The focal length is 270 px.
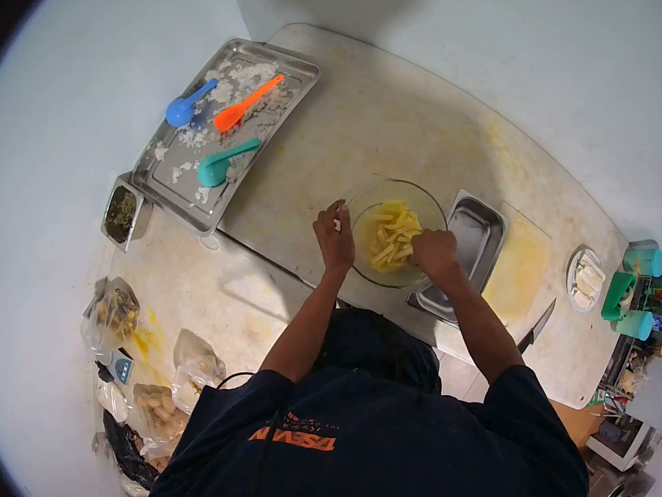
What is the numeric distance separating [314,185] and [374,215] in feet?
0.58

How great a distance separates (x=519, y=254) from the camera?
2.105 feet

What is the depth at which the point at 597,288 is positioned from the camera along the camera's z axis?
0.59 meters

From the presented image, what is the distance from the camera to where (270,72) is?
0.69 m

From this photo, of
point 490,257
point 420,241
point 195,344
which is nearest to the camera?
point 420,241

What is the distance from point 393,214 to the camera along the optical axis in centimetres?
63.3

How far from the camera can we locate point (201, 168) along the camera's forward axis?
2.185 feet

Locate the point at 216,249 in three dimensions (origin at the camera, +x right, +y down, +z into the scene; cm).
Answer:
(-31.1, 0.0, 68.0)

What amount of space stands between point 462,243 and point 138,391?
1151mm

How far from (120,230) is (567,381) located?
1644mm

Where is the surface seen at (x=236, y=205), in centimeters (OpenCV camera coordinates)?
(-26.2, -12.0, 69.8)

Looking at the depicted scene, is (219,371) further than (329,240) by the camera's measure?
Yes

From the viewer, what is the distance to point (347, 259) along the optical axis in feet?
1.66

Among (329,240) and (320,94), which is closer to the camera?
(329,240)

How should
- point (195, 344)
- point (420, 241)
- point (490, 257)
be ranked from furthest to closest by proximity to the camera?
point (195, 344)
point (490, 257)
point (420, 241)

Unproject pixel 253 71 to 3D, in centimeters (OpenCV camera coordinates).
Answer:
(-26.3, -56.3, 69.4)

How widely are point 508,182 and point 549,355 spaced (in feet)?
1.96

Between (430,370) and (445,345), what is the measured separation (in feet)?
0.66

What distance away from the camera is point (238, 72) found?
695 mm

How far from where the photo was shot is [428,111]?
0.67 meters

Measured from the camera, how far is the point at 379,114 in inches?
26.88

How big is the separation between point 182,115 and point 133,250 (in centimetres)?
45.3
